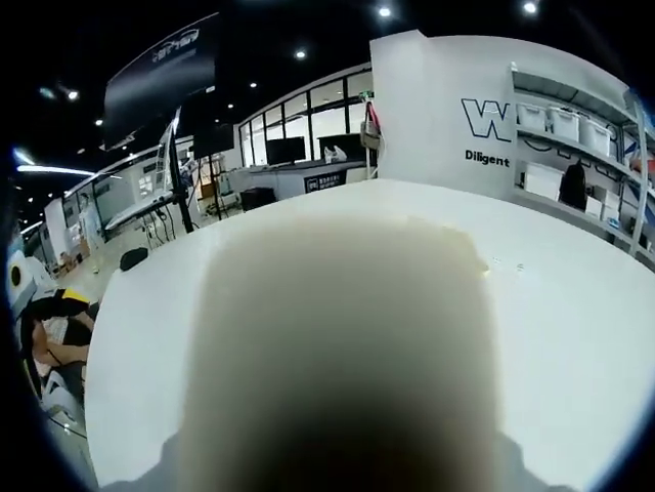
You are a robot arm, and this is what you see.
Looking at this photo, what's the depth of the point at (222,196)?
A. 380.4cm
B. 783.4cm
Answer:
A. 380.4cm
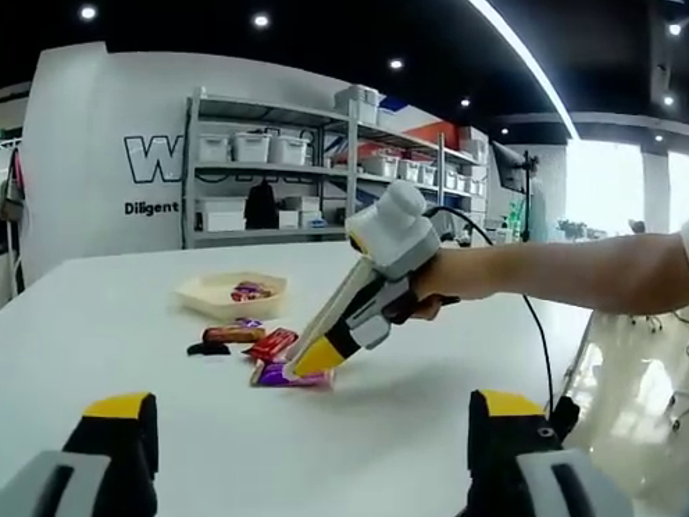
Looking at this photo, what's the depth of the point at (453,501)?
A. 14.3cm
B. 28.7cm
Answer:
A. 14.3cm
